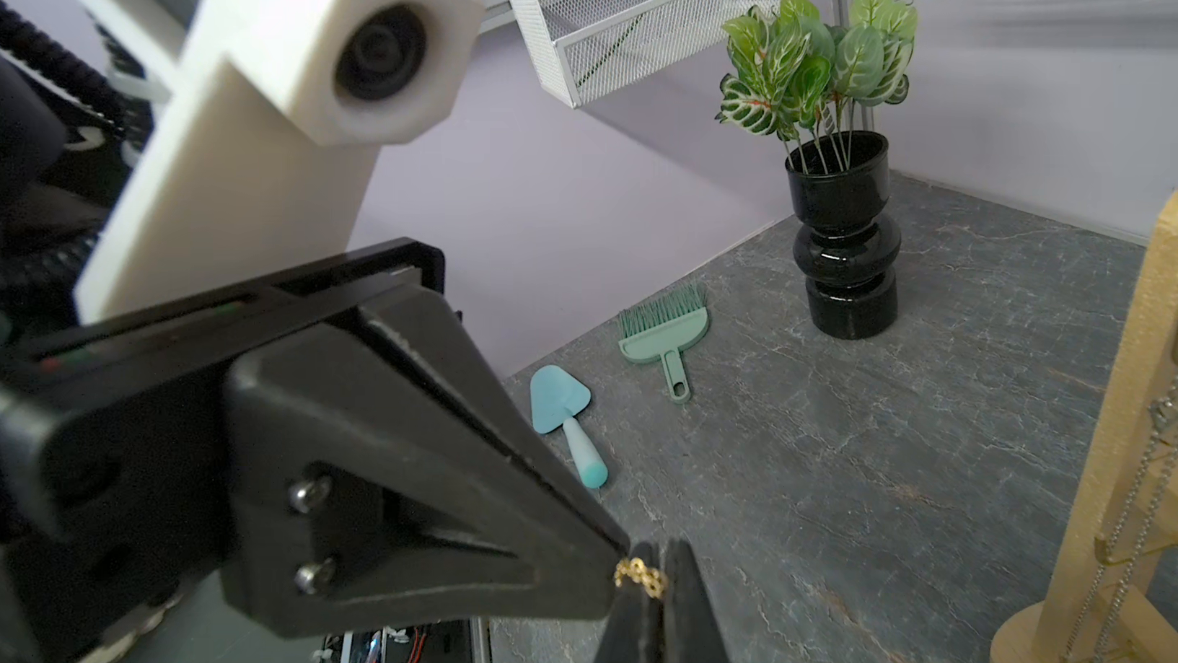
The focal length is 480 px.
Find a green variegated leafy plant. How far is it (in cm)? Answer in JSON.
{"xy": [812, 68], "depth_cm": 38.2}
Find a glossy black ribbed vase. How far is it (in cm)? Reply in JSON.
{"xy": [850, 236], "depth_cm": 45.9}
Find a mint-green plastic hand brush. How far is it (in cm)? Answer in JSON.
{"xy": [668, 323], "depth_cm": 62.4}
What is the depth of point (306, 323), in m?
0.10
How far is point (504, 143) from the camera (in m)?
0.58
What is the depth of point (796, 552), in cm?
36.9
